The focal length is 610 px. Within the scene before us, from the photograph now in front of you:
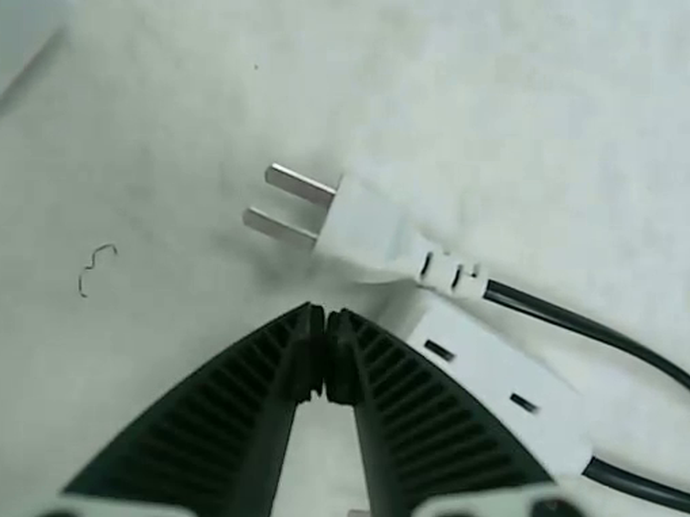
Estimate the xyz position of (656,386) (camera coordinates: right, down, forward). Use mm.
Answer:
(78, 32, 152)

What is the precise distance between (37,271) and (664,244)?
0.494 feet

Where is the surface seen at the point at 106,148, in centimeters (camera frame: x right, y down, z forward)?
(-5.5, -2.6, 14.4)

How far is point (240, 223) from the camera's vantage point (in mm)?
146

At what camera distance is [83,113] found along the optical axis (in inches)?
5.62

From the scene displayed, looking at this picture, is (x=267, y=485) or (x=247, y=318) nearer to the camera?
(x=267, y=485)

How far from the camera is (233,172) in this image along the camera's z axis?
0.476ft

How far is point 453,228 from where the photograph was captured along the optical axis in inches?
5.79

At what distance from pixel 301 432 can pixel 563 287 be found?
73 mm

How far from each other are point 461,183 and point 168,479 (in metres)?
0.094

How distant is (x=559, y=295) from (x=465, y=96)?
0.054 m

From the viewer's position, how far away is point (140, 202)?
5.71 inches

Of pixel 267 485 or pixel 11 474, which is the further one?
pixel 11 474

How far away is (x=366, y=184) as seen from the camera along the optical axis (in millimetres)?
146

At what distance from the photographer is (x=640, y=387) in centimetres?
15.2

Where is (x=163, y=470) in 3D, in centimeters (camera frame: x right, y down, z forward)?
(-2.5, 3.0, 8.7)

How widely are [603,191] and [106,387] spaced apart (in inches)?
5.07

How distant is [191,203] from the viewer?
0.145 m

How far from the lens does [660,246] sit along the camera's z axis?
0.149 meters

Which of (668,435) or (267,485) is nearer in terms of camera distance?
(267,485)

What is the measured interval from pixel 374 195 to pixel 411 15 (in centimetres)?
4.5
